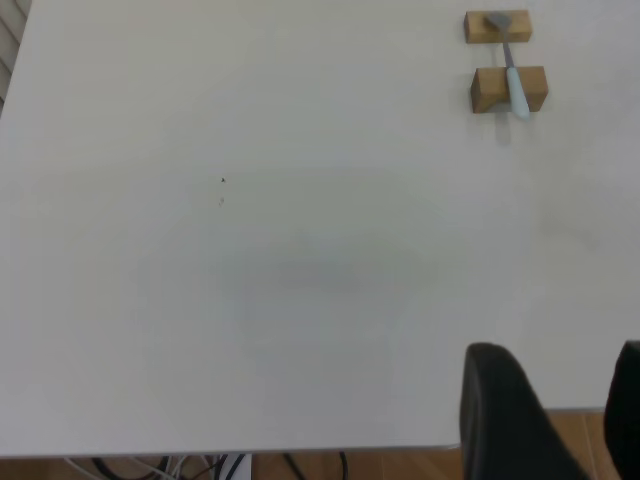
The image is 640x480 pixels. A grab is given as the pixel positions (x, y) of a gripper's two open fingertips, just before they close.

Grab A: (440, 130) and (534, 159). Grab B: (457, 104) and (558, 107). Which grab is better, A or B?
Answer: B

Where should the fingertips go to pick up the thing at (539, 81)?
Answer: [[460, 86], [549, 118]]

